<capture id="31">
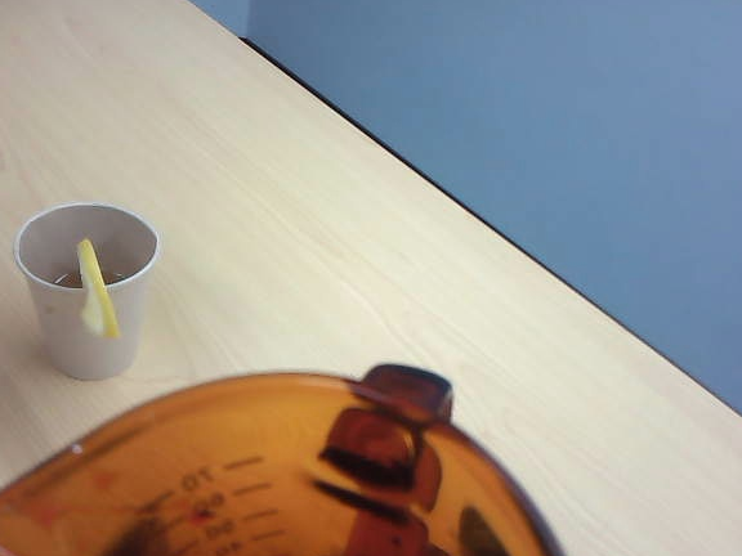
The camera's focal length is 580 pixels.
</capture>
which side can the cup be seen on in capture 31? left
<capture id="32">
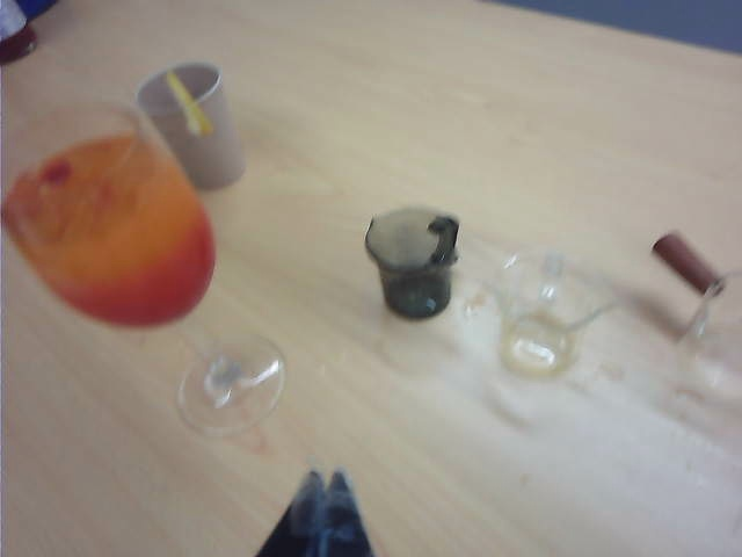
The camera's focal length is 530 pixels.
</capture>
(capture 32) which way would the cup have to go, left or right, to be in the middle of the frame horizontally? right
